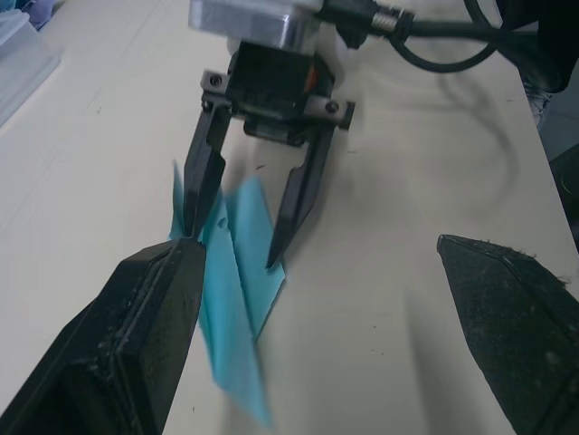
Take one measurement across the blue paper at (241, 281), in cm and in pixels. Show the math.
True size ≈ 12.0 cm
Edges: (240, 407), (243, 185)
Size in the image = √((243 − 240)² + (407 − 185)²) = 222 px
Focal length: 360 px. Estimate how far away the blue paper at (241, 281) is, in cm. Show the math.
Distance from the camera = focal length × true size ÷ size in the image = 360 × 12.0 ÷ 222 = 19.5 cm
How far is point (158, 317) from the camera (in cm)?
6.4
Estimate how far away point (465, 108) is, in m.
0.226
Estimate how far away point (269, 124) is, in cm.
17.8
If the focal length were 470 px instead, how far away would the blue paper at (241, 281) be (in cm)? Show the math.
Distance from the camera = focal length × true size ÷ size in the image = 470 × 12.0 ÷ 222 = 25.4 cm
